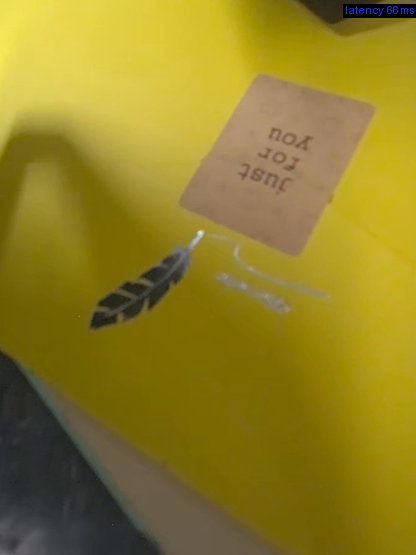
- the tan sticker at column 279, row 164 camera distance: 85 mm
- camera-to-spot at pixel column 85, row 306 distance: 87 mm
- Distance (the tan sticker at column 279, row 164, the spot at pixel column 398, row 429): 50 mm
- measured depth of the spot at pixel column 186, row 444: 78 mm
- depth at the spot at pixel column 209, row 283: 82 mm
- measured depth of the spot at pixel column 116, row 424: 81 mm
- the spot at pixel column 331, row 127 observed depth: 84 mm
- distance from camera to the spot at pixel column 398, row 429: 72 mm
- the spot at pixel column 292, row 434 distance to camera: 75 mm
